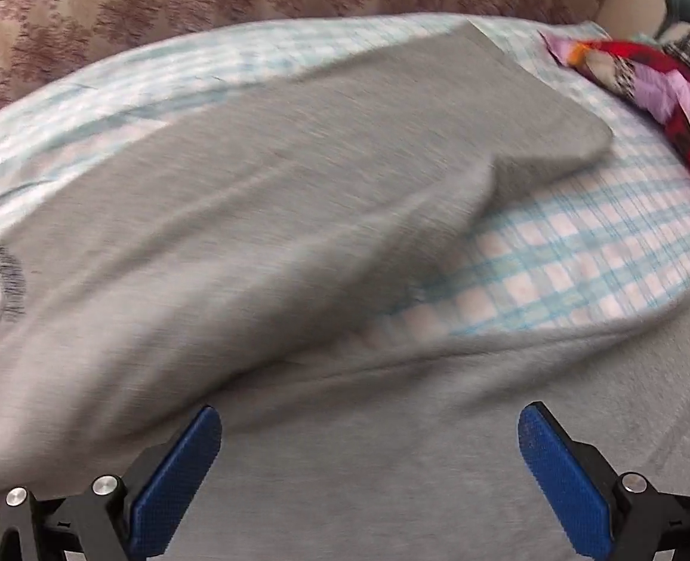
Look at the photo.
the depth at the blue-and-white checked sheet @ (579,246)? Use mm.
222 mm
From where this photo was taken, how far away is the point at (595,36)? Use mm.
481 mm
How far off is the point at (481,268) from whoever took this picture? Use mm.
208 mm
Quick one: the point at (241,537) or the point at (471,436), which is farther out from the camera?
the point at (471,436)
